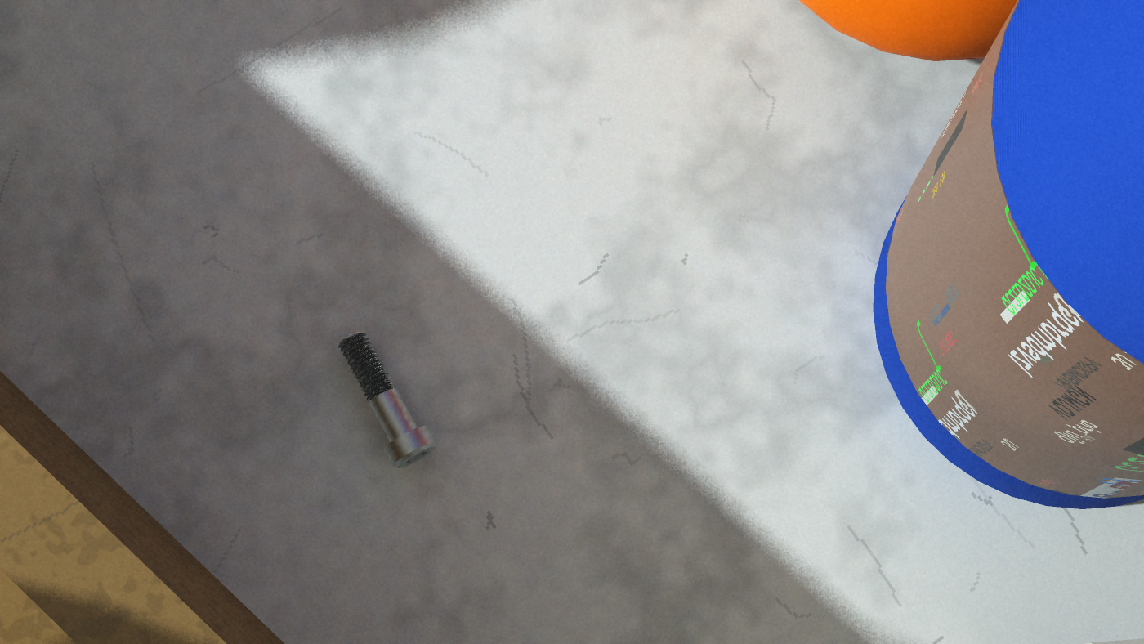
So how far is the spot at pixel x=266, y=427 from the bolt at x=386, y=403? 2.1 centimetres
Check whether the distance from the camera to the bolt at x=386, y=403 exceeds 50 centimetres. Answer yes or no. No
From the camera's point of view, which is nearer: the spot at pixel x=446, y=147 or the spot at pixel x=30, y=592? The spot at pixel x=30, y=592
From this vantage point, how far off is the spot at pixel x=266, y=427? 32.5 centimetres
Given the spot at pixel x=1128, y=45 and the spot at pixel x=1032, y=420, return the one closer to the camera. The spot at pixel x=1128, y=45
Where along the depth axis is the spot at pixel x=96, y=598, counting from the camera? 24.5 centimetres
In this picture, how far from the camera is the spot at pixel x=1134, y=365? 22.7 centimetres
